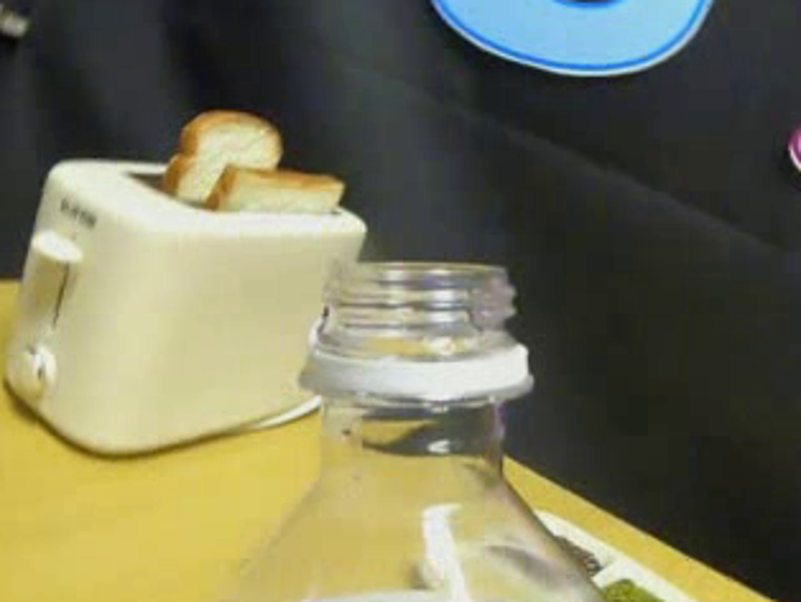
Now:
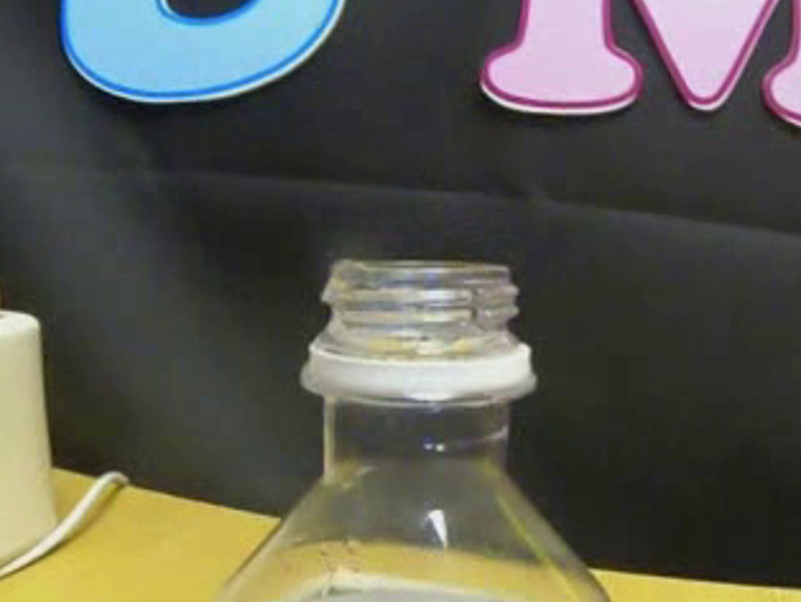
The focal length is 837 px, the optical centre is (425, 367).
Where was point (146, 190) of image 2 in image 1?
[463, 127]
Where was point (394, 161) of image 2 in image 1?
[689, 183]
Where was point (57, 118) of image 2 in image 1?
[397, 33]
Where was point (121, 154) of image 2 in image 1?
[448, 87]
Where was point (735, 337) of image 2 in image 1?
out of view
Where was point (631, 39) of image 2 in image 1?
out of view
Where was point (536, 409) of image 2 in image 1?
[726, 429]
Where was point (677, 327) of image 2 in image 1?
out of view
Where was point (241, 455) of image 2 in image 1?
hidden
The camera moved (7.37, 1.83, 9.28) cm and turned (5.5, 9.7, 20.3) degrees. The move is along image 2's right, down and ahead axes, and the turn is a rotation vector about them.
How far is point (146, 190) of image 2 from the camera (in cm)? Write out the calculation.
Match in image 1: (463, 127)
Lens distortion: too large to triangulate
Depth by eye ≈ 66.4 cm
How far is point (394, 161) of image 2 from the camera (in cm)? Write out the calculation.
Match in image 1: (689, 183)
Lens distortion: too large to triangulate
Depth by eye ≈ 60.3 cm
